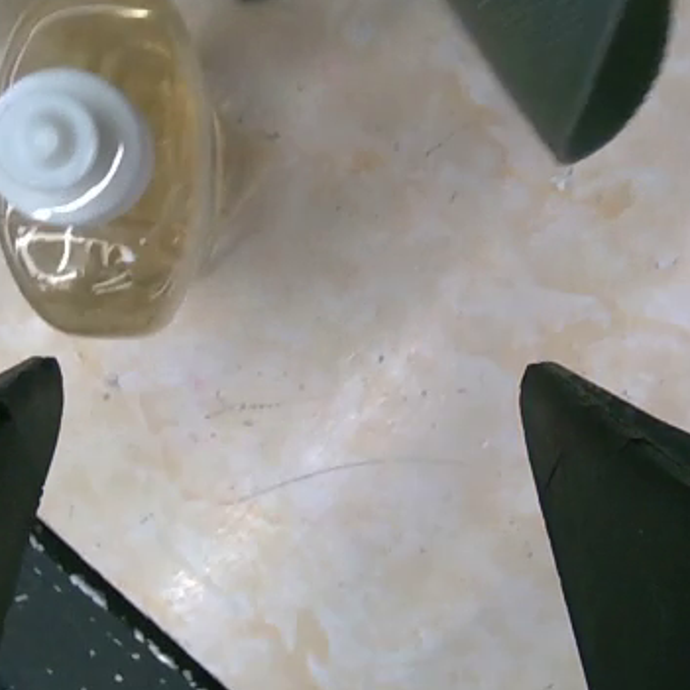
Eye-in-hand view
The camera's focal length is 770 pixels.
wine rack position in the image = not in view
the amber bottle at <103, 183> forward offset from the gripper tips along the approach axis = 23mm
